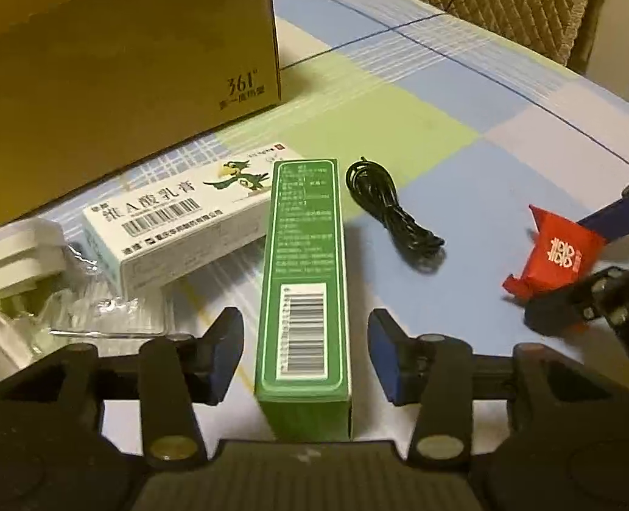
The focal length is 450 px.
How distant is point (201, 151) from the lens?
0.306 m

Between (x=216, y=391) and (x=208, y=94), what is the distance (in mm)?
239

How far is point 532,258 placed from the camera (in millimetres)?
198

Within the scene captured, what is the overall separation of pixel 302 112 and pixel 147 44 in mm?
129

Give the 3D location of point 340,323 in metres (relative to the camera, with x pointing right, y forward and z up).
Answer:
(0.008, 0.139, -0.021)

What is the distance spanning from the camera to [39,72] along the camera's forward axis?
0.211 m

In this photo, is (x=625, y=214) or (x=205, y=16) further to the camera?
(x=205, y=16)

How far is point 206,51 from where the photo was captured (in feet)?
0.877

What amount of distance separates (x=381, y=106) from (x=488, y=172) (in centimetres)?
10.0

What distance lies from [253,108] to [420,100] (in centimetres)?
12.9

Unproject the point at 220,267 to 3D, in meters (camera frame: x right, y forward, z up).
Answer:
(-0.050, 0.240, -0.007)

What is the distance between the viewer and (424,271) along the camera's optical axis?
0.232 m

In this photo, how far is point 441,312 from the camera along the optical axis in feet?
0.708

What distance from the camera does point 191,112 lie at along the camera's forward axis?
11.62 inches

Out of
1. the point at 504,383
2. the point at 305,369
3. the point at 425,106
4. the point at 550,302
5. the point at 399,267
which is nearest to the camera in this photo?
the point at 504,383

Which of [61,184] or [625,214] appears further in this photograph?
[61,184]

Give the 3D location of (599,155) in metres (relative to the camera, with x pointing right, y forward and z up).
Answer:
(0.211, 0.282, 0.068)

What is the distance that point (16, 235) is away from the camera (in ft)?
0.612

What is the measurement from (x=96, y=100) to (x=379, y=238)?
19.0 centimetres

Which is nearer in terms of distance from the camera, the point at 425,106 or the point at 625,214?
the point at 625,214

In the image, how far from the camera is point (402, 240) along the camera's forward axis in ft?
0.746

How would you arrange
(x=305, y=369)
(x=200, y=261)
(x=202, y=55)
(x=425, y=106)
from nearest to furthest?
(x=305, y=369) → (x=200, y=261) → (x=202, y=55) → (x=425, y=106)

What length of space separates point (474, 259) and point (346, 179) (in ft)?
0.291
